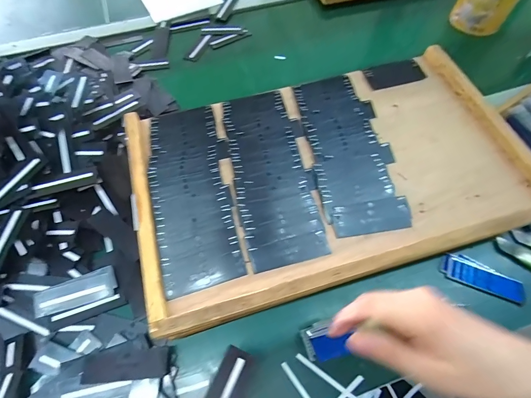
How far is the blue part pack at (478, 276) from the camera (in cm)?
39.2
